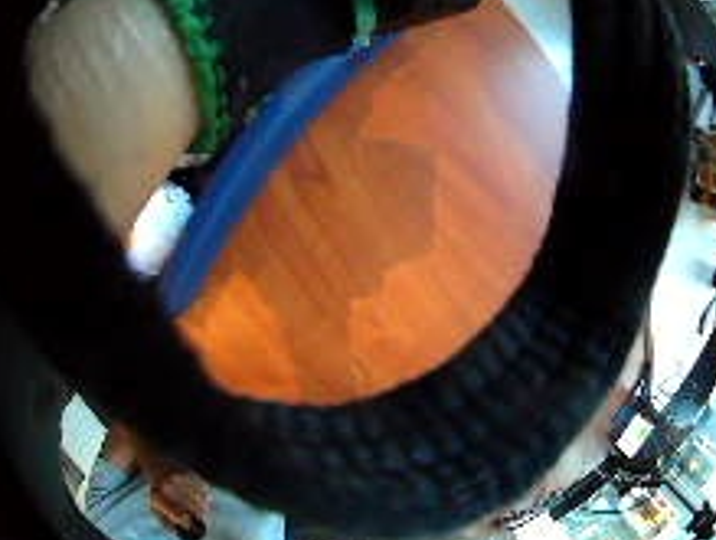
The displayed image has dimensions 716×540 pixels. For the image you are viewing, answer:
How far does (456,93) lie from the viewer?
0.19 metres

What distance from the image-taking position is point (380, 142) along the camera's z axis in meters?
0.20

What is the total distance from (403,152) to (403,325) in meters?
0.17

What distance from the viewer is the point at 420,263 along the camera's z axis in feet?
0.75

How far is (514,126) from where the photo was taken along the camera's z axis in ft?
0.62

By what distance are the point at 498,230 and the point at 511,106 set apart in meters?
0.13

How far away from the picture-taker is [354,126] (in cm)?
19.9

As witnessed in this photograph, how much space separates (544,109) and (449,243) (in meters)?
0.19

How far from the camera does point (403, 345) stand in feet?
0.83

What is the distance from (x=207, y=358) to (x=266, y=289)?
0.12 meters

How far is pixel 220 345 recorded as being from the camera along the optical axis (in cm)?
25.7

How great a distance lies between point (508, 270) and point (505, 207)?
6.7cm

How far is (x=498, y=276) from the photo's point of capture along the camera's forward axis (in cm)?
23.2

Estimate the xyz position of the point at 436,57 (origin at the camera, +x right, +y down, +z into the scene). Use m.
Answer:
(0.065, -0.203, 0.176)

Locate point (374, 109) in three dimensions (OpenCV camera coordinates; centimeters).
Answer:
(1.0, -14.2, 19.4)

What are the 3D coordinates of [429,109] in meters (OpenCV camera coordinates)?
(0.060, -0.147, 0.192)

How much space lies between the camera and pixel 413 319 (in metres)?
0.24

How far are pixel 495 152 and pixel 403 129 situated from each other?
0.09 metres
